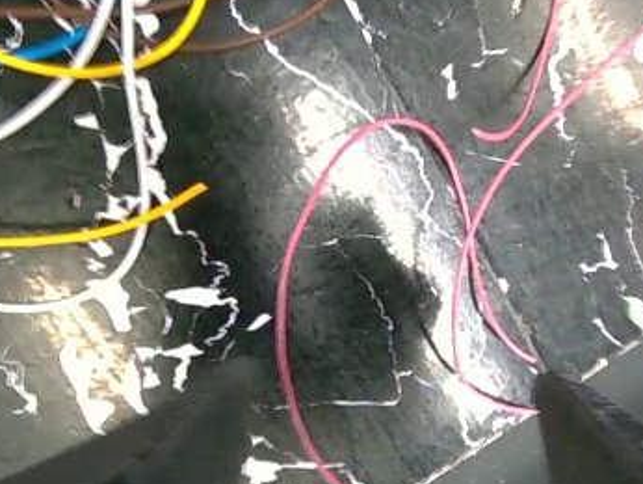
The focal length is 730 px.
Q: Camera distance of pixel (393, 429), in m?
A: 0.193
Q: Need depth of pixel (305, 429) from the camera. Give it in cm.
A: 19.1
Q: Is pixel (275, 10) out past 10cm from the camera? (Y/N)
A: Y
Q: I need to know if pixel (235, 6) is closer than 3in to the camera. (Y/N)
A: N
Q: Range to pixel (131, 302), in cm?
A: 18.3
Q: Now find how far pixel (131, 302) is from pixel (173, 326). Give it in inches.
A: 0.5
